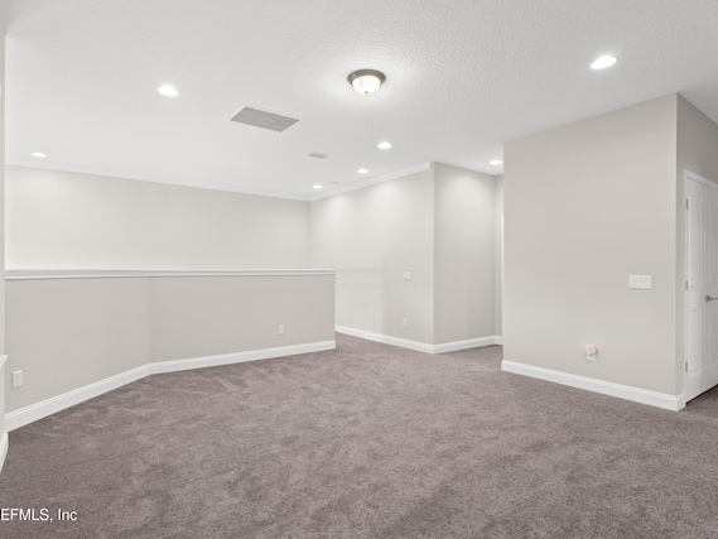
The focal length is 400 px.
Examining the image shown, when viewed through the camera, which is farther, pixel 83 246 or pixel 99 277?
pixel 83 246

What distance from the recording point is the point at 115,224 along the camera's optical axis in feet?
20.4

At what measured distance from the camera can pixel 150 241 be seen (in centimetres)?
658

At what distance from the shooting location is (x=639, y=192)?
12.3 feet

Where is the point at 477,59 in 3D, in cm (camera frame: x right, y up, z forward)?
(87, 154, 297)

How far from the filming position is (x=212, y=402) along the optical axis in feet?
11.6

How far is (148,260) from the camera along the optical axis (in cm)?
656

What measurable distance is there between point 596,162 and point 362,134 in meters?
2.41

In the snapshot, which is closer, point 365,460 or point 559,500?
point 559,500

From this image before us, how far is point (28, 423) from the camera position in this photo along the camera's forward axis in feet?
9.47

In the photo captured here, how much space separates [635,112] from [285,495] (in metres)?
4.27

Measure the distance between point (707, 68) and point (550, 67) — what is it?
46.6 inches

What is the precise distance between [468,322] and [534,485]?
4.03 metres

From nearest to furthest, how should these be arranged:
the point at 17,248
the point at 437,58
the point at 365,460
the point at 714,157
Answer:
1. the point at 365,460
2. the point at 437,58
3. the point at 714,157
4. the point at 17,248

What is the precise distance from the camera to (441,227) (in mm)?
5826

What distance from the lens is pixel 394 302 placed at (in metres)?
6.40

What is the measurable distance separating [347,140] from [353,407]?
3073 millimetres

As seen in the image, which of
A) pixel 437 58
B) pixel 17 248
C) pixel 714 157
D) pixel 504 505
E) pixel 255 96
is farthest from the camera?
pixel 17 248

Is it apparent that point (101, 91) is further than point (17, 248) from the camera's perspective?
No

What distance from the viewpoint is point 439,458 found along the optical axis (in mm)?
2519

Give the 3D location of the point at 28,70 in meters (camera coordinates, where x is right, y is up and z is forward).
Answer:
(-2.57, 1.55, 2.99)

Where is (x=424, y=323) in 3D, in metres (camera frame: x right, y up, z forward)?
(0.95, -0.79, 5.86)

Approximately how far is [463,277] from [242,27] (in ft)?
15.1
